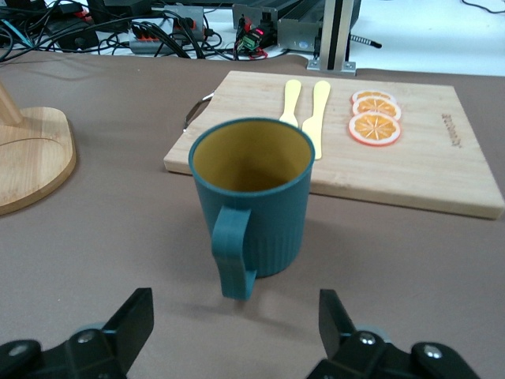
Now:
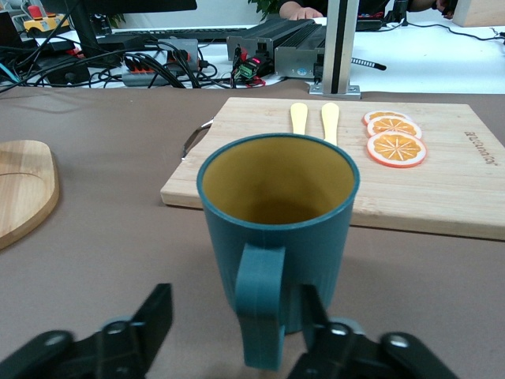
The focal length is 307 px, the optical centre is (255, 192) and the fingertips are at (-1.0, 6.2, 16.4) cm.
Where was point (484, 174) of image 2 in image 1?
[447, 155]
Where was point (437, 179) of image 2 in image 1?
[404, 158]
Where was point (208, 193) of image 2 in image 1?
[197, 166]
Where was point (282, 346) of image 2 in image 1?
[250, 282]
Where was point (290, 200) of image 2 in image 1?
[269, 171]
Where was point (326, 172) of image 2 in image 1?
[295, 151]
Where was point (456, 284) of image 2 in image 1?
[401, 247]
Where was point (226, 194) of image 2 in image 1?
[213, 166]
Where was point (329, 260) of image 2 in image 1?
[290, 221]
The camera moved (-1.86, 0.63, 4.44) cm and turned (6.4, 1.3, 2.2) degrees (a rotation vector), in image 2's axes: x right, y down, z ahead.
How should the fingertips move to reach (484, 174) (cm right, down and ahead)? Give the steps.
Same point in image 1: (447, 155)
Lens distortion: small
Corrected for the turn = (447, 155) rotated by (-6.4, -1.3, -2.2) degrees = (435, 183)
Parallax in x = 435 - 484 = -49 px
Pixels from centre = 435 - 255 = 180 px
Depth = (focal length · move right - pixels from centre · move ahead) / parallax = (307 · (-1.86) - 180 · 4.44) / (-49) = (-571.02 - 799.2) / (-49) = -1370.22 / (-49) = 28.0 cm
Right of the camera ≈ 21.2 cm
Down from the camera ≈ -1.7 cm
From the fingertips = (right, down, depth) - fingertips = (21.2, -1.7, 28.0) - (-1.0, 6.2, 16.4) = (22.2, -7.9, 11.6) cm
Would closing now pinch that exact spot? no
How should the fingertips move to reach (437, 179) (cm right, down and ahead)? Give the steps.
Same point in image 1: (404, 158)
Lens distortion: small
Corrected for the turn = (404, 158) rotated by (-6.4, -1.3, -2.2) degrees = (394, 187)
Parallax in x = 394 - 437 = -43 px
Pixels from centre = 394 - 255 = 139 px
Depth = (focal length · move right - pixels from centre · move ahead) / parallax = (307 · (-1.86) - 139 · 4.44) / (-43) = (-571.02 - 617.16) / (-43) = -1188.18 / (-43) = 27.6 cm
Right of the camera ≈ 16.5 cm
Down from the camera ≈ -1.2 cm
From the fingertips = (right, down, depth) - fingertips = (16.5, -1.2, 27.6) - (-1.0, 6.2, 16.4) = (17.5, -7.4, 11.2) cm
Would closing now pinch that exact spot? no
